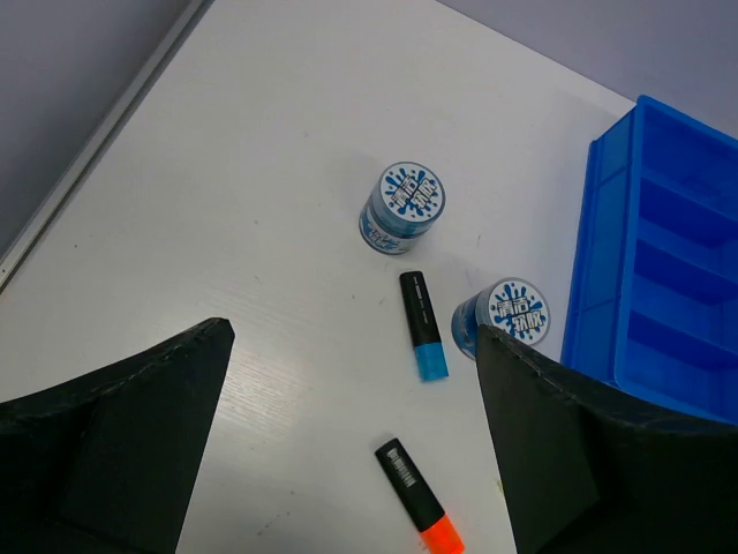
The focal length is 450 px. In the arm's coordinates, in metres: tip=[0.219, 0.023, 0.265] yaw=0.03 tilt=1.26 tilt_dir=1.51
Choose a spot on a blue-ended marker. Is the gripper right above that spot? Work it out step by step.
Blue-ended marker: pixel (421, 320)
Going straight down, the gripper lands at: (280, 406)
Error right in the picture ~ 0.122 m
Error up in the picture ~ 0.080 m
Picture right, in the arm's axes = (cos(yaw), sin(yaw)) = (cos(0.03), sin(0.03)) = (1.000, 0.030)
Picture up, in the arm's axes = (-sin(yaw), cos(yaw)) = (-0.030, 1.000)
Move = error right * picture right + error up * picture up = 0.122 * (1.000, 0.030) + 0.080 * (-0.030, 1.000) = (0.120, 0.084) m
New position = tip + move = (0.219, 0.023) + (0.120, 0.084) = (0.339, 0.107) m
Distance to move = sqrt(0.120**2 + 0.084**2) = 0.146 m
Lined up (within 0.02 m)? 0.146 >= 0.02, so no
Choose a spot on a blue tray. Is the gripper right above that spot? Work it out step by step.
Blue tray: pixel (652, 320)
Going straight down, the gripper lands at: (280, 406)
Error right in the picture ~ 0.348 m
Error up in the picture ~ 0.086 m
Picture right, in the arm's axes = (cos(yaw), sin(yaw)) = (cos(0.03), sin(0.03)) = (1.000, 0.030)
Picture up, in the arm's axes = (-sin(yaw), cos(yaw)) = (-0.030, 1.000)
Move = error right * picture right + error up * picture up = 0.348 * (1.000, 0.030) + 0.086 * (-0.030, 1.000) = (0.345, 0.096) m
New position = tip + move = (0.219, 0.023) + (0.345, 0.096) = (0.564, 0.119) m
Distance to move = sqrt(0.345**2 + 0.096**2) = 0.358 m
Lined up (within 0.02 m)? 0.358 >= 0.02, so no
